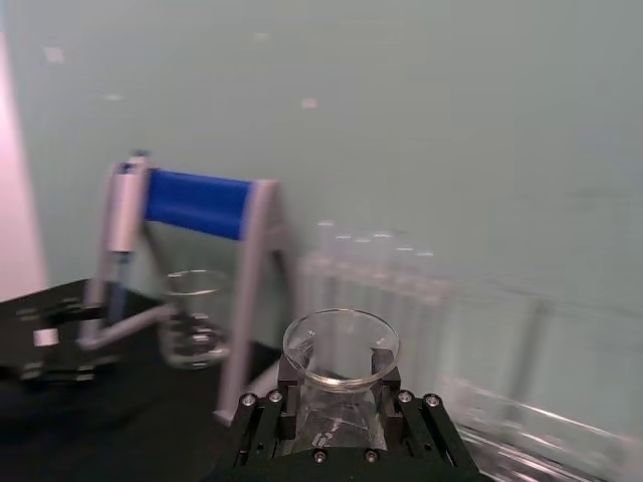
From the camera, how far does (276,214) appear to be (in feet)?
1.46

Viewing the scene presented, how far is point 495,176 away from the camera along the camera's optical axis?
38.4cm

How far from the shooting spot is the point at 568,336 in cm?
38.2

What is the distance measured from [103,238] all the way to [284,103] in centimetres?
31.1

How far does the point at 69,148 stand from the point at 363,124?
65.2 cm

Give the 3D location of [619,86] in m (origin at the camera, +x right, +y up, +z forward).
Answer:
(0.244, 0.126, 0.319)

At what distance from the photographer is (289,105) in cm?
49.4

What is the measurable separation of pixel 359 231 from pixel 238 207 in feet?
0.48

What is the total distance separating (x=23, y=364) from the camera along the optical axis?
0.35 m

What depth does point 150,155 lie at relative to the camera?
66.0cm

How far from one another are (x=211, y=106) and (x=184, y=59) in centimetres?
8.3

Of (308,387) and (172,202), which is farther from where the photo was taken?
(172,202)

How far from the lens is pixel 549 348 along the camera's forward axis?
39.3 centimetres

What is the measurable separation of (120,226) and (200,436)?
28.2 cm

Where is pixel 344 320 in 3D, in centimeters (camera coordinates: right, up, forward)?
(1.1, -3.4, 16.7)

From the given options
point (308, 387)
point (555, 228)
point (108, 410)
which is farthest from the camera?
point (108, 410)

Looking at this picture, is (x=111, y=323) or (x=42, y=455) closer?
(x=42, y=455)

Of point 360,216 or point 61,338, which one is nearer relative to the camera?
point 360,216

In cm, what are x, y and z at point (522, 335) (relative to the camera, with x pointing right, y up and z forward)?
(21.0, -9.8, 40.4)

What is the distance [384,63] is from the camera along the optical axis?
417 mm

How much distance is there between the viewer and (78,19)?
681 mm

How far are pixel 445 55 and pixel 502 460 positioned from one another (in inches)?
16.19

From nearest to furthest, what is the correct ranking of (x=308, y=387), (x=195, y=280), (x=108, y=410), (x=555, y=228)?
(x=308, y=387), (x=555, y=228), (x=108, y=410), (x=195, y=280)
